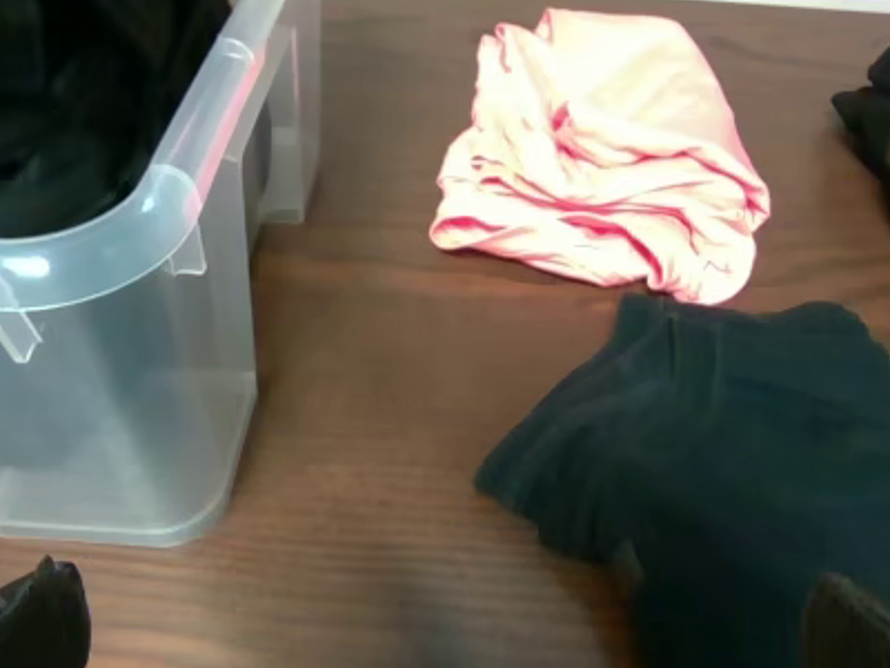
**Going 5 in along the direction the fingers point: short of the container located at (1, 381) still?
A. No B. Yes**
A

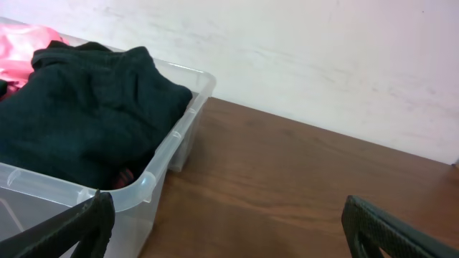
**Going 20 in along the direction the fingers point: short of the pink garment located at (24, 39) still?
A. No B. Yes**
A

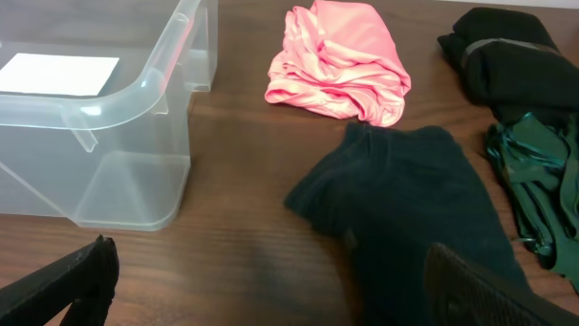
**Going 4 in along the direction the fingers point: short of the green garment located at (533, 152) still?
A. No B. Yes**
B

